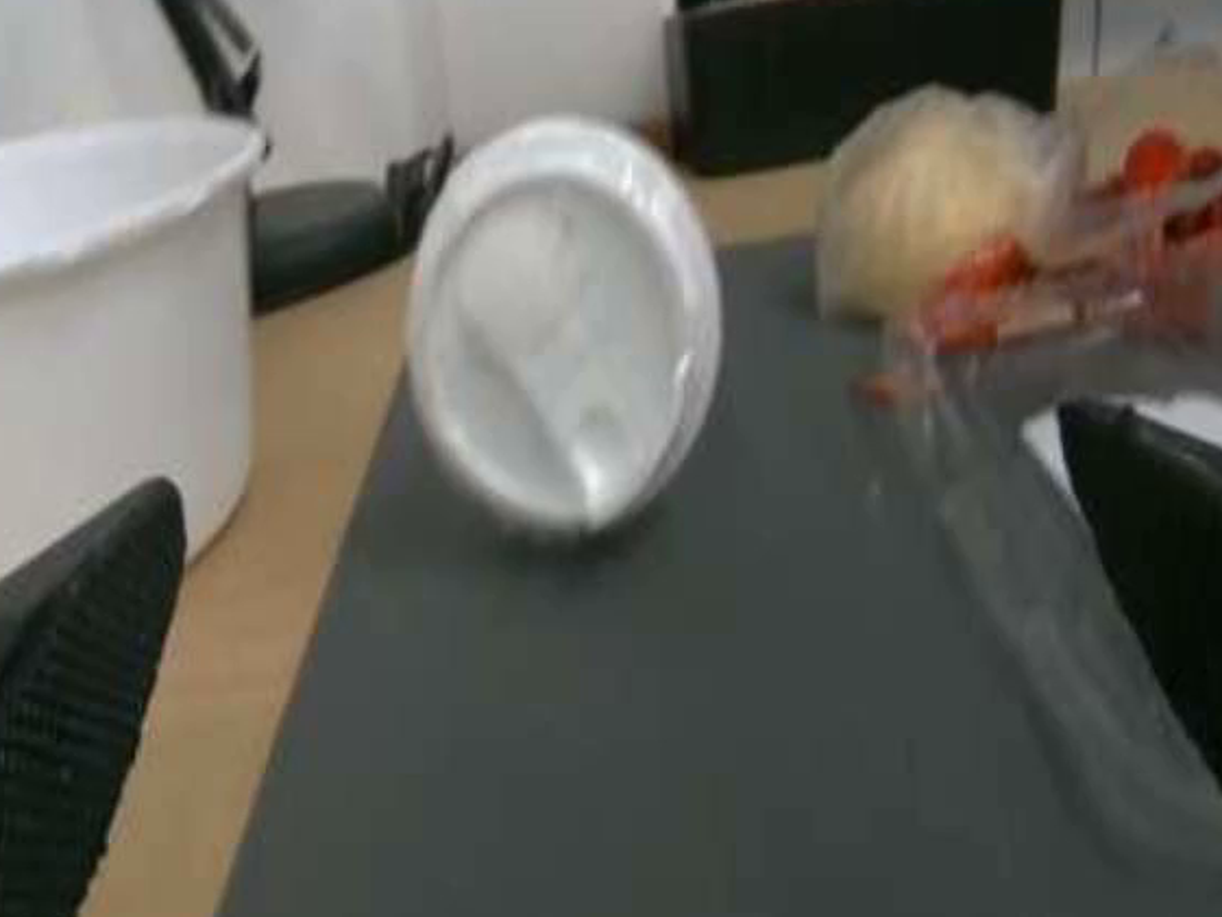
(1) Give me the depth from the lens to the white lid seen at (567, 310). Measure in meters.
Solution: Its depth is about 0.289 meters.
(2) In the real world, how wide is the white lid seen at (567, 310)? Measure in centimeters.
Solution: Looks like 8.5 centimeters.
